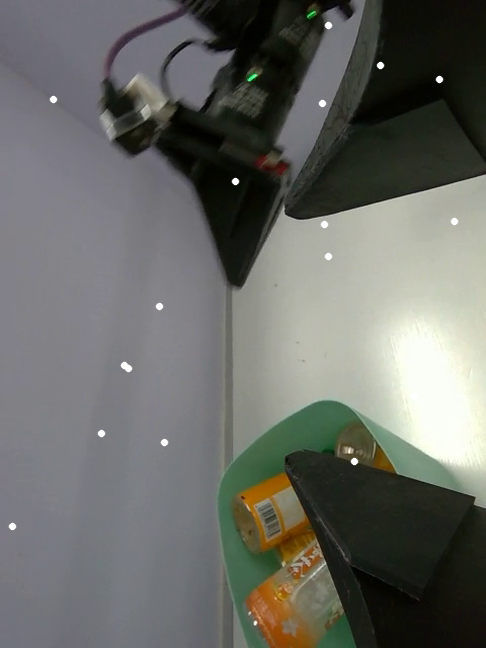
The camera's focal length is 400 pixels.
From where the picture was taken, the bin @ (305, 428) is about 447 millimetres away.
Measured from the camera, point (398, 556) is 85 millimetres away.
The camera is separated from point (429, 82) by 67 millimetres.
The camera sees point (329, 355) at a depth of 740 millimetres.
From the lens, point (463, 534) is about 94 millimetres away.
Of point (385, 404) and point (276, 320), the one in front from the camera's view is point (385, 404).
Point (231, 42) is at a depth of 271 millimetres.
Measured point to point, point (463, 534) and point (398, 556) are 21 millimetres apart.
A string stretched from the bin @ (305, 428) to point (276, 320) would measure 445 millimetres.
